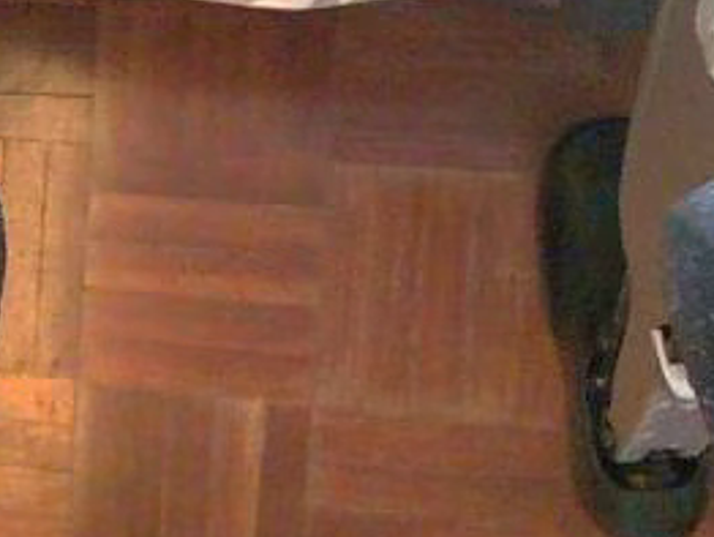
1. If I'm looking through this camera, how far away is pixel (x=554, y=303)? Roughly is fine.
about 607 mm
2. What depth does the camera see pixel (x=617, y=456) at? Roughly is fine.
about 562 mm
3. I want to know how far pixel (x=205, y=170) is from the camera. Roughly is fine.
about 622 mm
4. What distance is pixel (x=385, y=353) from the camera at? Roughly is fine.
about 630 mm
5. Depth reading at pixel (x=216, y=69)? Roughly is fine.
about 611 mm
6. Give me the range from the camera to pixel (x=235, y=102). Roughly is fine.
about 614 mm
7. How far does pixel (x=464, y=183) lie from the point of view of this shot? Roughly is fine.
about 613 mm
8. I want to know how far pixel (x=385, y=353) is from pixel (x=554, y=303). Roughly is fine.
about 97 mm
